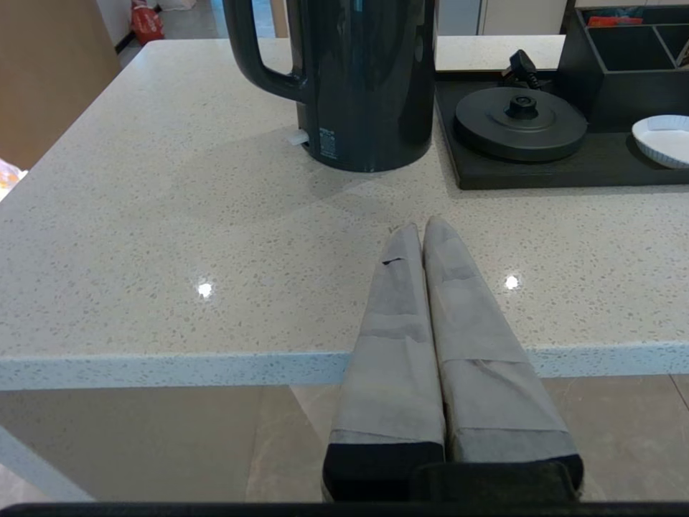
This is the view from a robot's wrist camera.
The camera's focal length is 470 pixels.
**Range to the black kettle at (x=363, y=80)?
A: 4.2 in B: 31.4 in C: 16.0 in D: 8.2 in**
C

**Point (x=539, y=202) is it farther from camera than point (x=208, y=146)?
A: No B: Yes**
A

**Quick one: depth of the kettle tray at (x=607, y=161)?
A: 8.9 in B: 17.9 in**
B

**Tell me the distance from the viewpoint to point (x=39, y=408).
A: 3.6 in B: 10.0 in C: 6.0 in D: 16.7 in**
D

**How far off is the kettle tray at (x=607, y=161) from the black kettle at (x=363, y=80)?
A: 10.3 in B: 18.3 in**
A

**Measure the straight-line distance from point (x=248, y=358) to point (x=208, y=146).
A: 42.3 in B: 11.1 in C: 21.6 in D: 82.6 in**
B

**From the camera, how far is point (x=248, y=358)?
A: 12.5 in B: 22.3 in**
A

